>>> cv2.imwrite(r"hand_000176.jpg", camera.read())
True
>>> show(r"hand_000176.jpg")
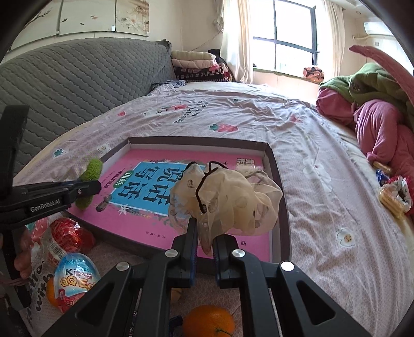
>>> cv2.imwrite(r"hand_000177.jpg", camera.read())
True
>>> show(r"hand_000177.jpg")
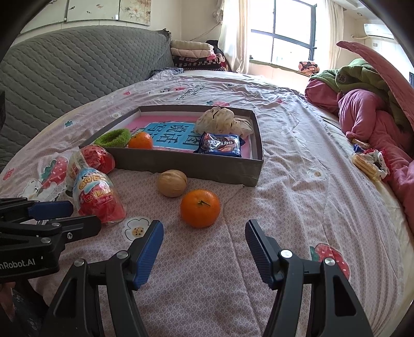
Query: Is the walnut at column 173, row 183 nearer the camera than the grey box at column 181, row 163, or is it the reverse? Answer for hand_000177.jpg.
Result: the walnut
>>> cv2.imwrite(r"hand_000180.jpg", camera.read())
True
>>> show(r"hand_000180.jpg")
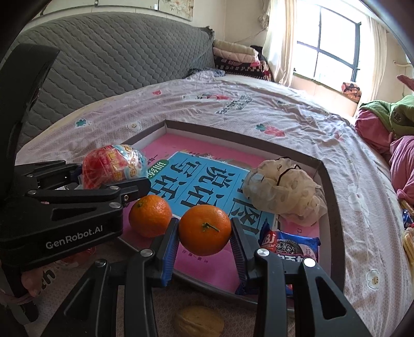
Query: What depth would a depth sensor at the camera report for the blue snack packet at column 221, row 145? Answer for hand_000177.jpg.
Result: 20.6 cm
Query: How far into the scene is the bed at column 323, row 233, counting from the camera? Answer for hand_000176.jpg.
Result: 15.3 cm
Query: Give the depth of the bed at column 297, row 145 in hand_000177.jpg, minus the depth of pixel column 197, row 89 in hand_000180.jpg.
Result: -31.0 cm
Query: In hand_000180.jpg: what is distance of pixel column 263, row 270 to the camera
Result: 6.6 cm
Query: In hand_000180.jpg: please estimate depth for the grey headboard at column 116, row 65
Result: 56.4 cm
